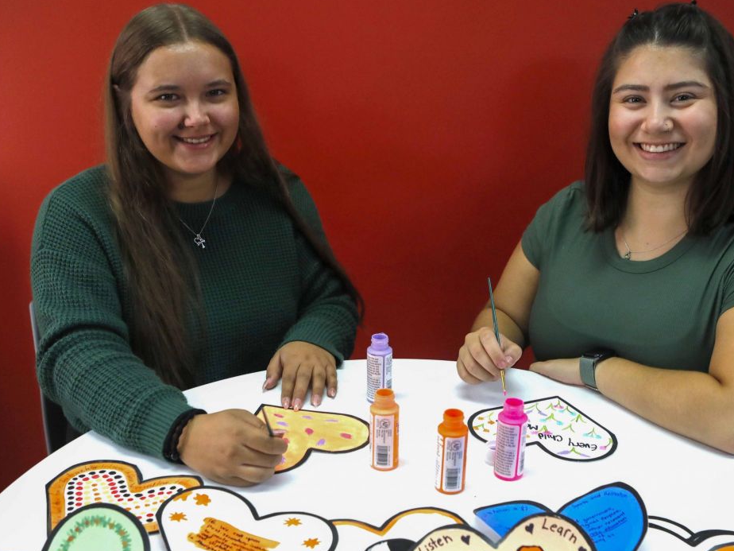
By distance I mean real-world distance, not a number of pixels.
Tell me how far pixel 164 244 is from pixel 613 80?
1.04 meters

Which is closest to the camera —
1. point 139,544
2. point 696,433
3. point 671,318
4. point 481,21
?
point 139,544

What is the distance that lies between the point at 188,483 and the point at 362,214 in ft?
3.63

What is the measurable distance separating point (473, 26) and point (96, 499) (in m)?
1.46

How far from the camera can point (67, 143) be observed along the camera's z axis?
71.8 inches

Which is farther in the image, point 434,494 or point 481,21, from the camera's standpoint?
point 481,21

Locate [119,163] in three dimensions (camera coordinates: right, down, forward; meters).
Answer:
(-0.53, -0.24, 1.39)

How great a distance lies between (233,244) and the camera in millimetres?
1506

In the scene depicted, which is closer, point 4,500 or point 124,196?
point 4,500

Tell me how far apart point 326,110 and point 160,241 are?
2.27 feet

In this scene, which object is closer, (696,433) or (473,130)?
(696,433)

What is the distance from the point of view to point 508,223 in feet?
6.29

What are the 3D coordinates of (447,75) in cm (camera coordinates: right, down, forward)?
(23, -57, 177)

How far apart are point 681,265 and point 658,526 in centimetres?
59

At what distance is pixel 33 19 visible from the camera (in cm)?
171

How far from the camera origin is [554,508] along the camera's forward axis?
2.98 ft

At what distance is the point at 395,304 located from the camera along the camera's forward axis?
203cm

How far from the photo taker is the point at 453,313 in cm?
203

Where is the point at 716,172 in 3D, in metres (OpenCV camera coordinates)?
(0.71, -0.21, 1.23)

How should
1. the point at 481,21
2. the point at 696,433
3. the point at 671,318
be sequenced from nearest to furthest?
the point at 696,433 → the point at 671,318 → the point at 481,21

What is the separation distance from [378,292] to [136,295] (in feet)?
2.80

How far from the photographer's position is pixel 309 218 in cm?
167

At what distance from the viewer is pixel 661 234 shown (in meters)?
1.33
